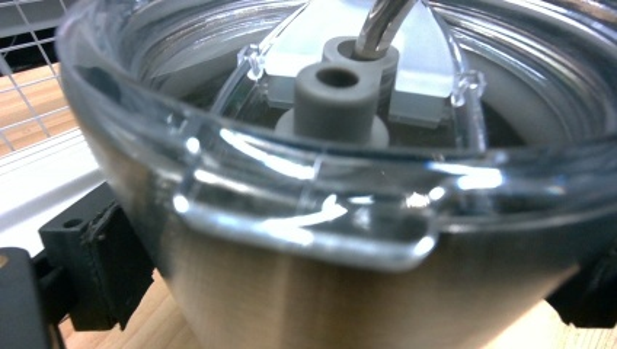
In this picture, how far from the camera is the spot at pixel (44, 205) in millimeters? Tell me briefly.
About 209 millimetres from the camera.

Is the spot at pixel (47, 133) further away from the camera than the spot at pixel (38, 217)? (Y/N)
Y.

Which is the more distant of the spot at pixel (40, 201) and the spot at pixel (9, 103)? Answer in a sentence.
The spot at pixel (9, 103) is deeper.

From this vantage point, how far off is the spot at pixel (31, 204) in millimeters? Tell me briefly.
Roughly 208 millimetres from the viewpoint.

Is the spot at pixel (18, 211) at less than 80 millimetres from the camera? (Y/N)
N.

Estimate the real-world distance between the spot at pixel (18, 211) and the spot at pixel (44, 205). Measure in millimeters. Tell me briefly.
Roughly 14 millimetres in a straight line.

